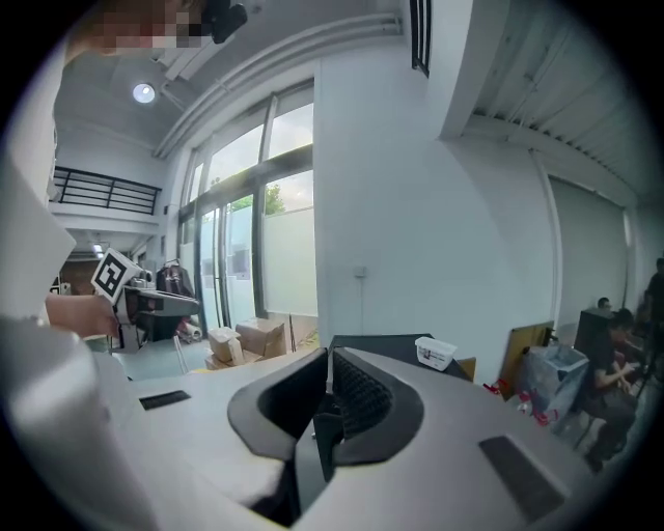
Which is farther from the spot the photo was taken from, the spot at pixel (266, 203) or the machine at pixel (384, 343)?
(1) the machine at pixel (384, 343)
(2) the spot at pixel (266, 203)
2

Roughly how far is the spot at pixel (335, 302) from the machine at pixel (384, 343) in the actual scene?
(1) 1.13m
(2) 2.14m
(3) 0.32m
(4) 0.60m
4

Based on this photo, what's the distance between the spot at pixel (228, 334) and the spot at pixel (266, 203)?
(1) 0.21m
(2) 1.67m
(3) 0.43m
(4) 0.84m
2

For this image, determine the depth of the spot at pixel (335, 302).
(1) 2.47m
(2) 4.60m
(3) 1.32m
3

